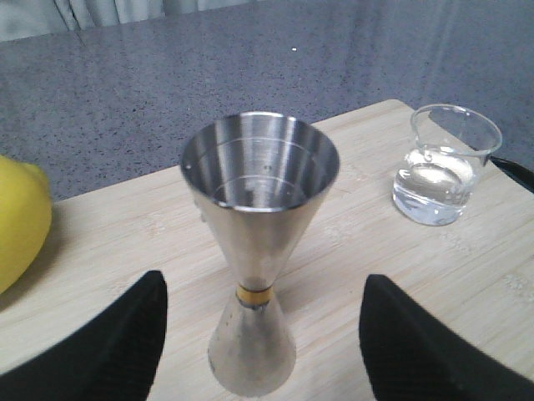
the jigger at (257, 251) gripper-relative location: 2 mm to the left; 13 mm up; 6 mm forward
